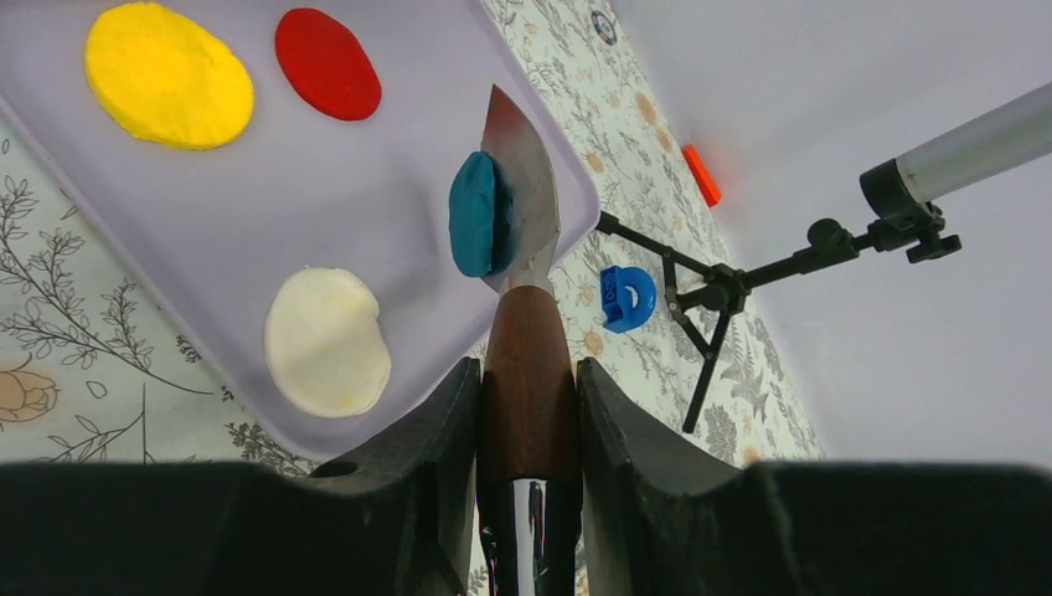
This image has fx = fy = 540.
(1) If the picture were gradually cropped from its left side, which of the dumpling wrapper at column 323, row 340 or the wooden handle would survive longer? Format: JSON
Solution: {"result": "the wooden handle"}
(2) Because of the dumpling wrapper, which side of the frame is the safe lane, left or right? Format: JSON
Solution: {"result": "right"}
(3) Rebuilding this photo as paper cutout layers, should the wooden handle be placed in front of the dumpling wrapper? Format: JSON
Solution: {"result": "yes"}
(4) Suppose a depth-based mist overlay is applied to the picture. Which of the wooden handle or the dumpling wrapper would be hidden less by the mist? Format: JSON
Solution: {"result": "the wooden handle"}
